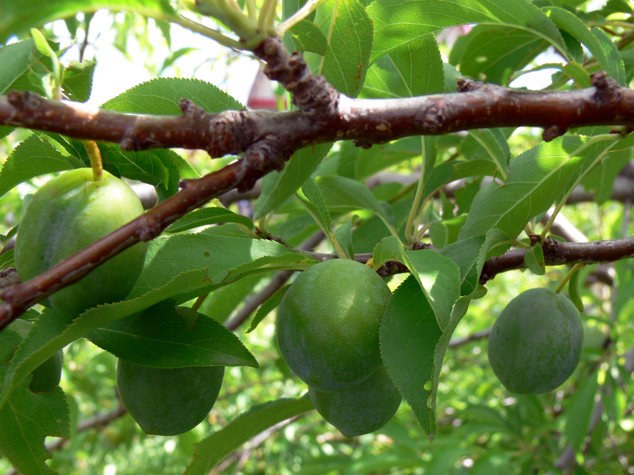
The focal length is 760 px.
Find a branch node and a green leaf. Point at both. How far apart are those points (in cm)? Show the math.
Branch node: pixel (298, 80), depth ≈ 21.0 cm
Green leaf: pixel (204, 259), depth ≈ 24.6 cm
Offset across the image ≈ 5.9 cm
Depth offset = 24.6 − 21.0 = 3.6 cm
Straight-line distance = √(offset across the image² + depth offset²) = √(5.9² + 3.6²) = 6.9 cm
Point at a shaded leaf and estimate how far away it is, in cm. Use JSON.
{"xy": [171, 339], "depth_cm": 24.8}
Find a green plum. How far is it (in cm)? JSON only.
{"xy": [75, 231], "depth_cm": 21.0}
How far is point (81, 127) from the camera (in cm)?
20.0
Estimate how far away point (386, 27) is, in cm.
26.6
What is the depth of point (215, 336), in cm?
25.2
